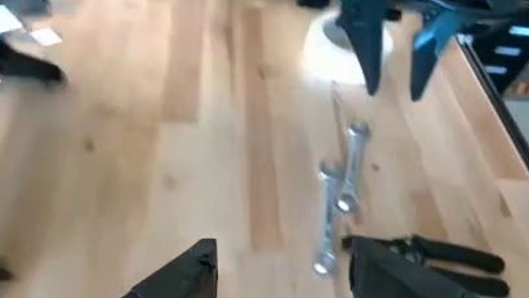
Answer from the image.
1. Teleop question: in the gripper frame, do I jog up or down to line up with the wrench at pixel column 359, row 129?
down
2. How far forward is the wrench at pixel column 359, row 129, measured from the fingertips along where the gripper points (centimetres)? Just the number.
40.4
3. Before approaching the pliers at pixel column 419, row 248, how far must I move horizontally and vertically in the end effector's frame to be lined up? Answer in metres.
right by 0.154, down by 0.142
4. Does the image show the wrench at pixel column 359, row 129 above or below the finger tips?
Above
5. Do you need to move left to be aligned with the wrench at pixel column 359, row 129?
No
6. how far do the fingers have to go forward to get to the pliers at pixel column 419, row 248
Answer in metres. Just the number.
0.268
